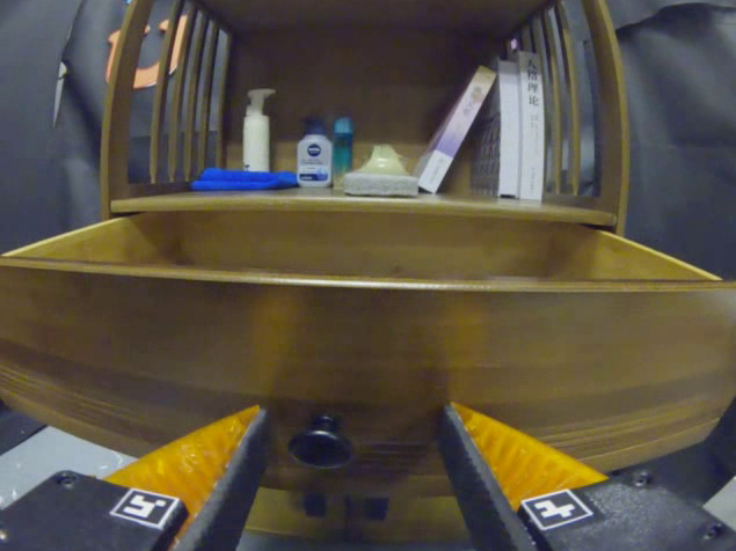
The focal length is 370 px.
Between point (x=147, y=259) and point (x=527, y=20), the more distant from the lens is point (x=527, y=20).
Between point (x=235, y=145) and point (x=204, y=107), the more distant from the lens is point (x=235, y=145).
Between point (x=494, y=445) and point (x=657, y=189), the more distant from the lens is point (x=657, y=189).
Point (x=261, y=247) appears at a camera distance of 43.7 centimetres.
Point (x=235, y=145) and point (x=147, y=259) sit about 37.1 centimetres from each other.
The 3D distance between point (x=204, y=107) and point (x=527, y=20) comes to 57.7 centimetres.
